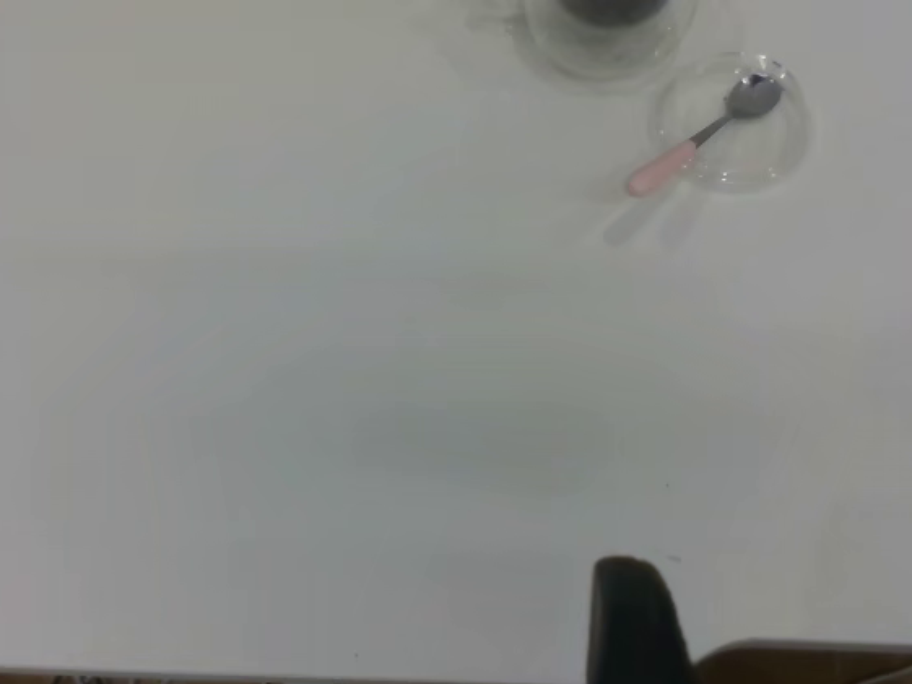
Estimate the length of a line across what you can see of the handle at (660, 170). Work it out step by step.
True span: about 4.7 cm
Endpoints: (630, 191), (696, 147)
Span in the image = sqrt((696 - 630)^2 + (191 - 147)^2) = 79 px
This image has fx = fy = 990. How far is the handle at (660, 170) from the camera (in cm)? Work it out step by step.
Depth = focal length * true span / span in the image = 990 * 4.7 / 79 = 58.9 cm
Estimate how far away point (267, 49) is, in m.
0.605
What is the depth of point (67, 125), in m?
0.581
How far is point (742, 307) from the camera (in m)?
0.525
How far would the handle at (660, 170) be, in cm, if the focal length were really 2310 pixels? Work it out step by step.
Depth = focal length * true span / span in the image = 2310 * 4.7 / 79 = 137.4 cm
